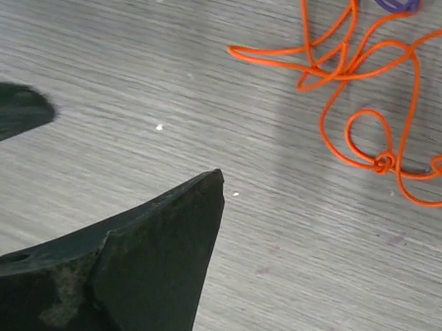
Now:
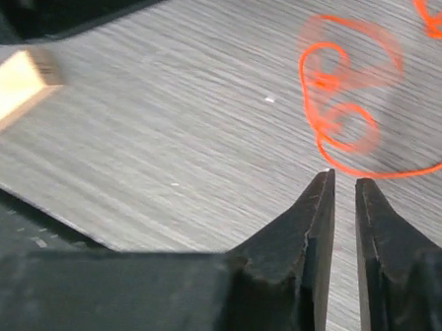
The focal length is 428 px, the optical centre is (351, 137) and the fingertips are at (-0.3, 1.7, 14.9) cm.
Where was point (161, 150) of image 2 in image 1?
[75, 192]
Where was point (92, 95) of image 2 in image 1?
out of view
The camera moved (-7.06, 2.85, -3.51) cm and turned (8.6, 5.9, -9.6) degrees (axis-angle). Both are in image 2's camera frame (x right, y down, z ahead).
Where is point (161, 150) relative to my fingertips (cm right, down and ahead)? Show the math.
In image 1: (75, 192)
Lens distortion: small
Without the rotation = (75, 192) rotated by (-8.6, -5.9, 9.6) degrees = (-12, 209)
Disparity in x = -12 - 161 = -173 px
Pixels from centre = -12 - 351 = -363 px
Depth = (focal length * move right - pixels from centre * move ahead) / disparity = (428 * (-7.06) - (-363) * (-3.51)) / (-173) = (-3021.68 - 1274.13) / (-173) = -4295.81 / (-173) = 24.8 cm
Right of the camera = (x - centre x) * depth / focal length = (161 - 351) * 24.8 / 428 = -11.0 cm
Down from the camera = (y - centre y) * depth / focal length = (150 - 137) * 24.8 / 428 = 0.8 cm
From the fingertips = (right, down, depth) - fingertips = (-11.0, 0.8, 24.8) - (-0.3, 1.7, 14.9) = (-10.7, -0.9, 9.9) cm
Would the fingertips close on that exact spot? no
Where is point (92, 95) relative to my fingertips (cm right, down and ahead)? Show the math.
In image 1: out of view, so can't triangulate
Depth by eye: about 25.1 cm
Right of the camera: about -15.4 cm
Down from the camera: about -2.5 cm
From the fingertips = (right, down, depth) - fingertips = (-15.4, -2.5, 25.1) - (-0.3, 1.7, 14.9) = (-15.1, -4.2, 10.2) cm
Would the fingertips close on that exact spot? no
